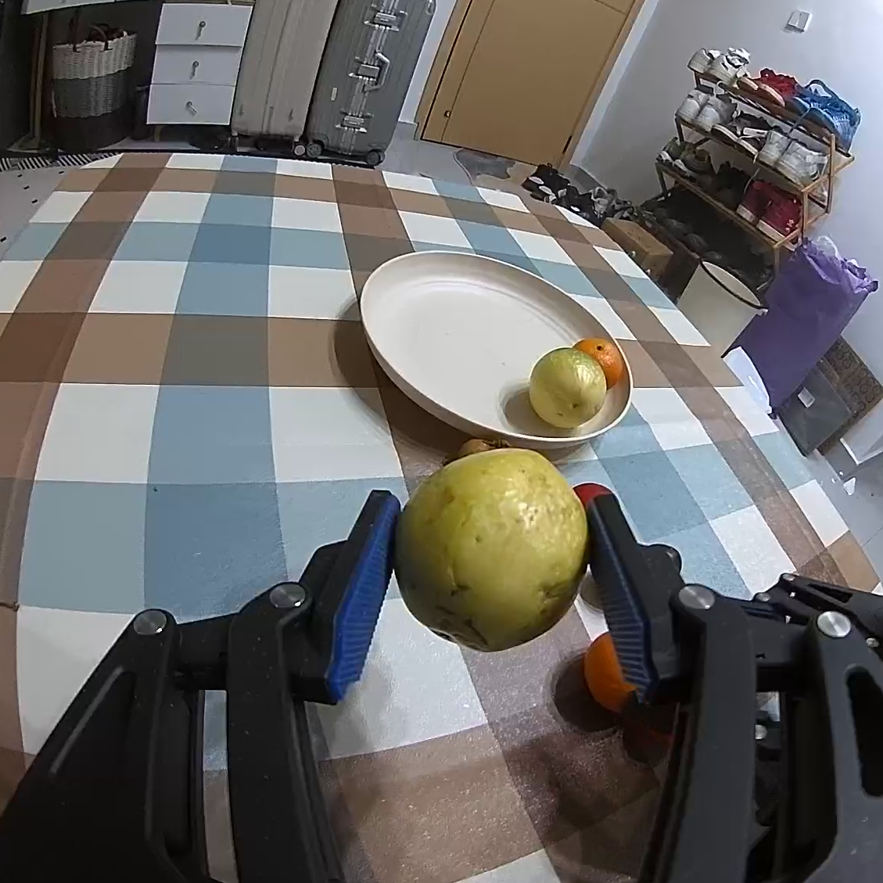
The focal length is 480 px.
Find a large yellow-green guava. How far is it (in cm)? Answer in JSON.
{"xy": [494, 550], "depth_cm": 9.9}
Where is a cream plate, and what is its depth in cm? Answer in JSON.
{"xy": [459, 328], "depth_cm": 41.6}
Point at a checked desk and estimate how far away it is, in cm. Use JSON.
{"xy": [138, 375], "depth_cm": 25.9}
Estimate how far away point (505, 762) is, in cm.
17.9
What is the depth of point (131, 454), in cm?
22.0
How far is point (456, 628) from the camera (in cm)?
10.0
